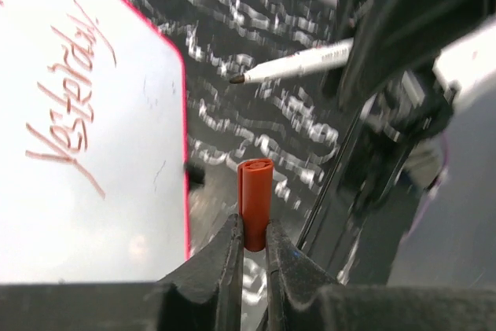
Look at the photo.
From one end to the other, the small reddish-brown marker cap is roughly 4 centimetres.
